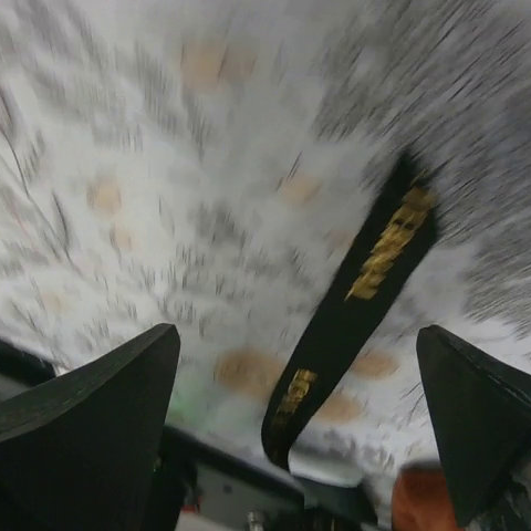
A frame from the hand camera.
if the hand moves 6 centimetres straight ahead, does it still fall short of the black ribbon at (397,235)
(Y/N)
N
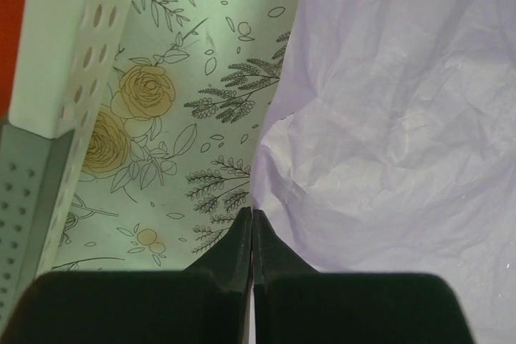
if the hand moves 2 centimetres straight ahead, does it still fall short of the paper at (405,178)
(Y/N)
Y
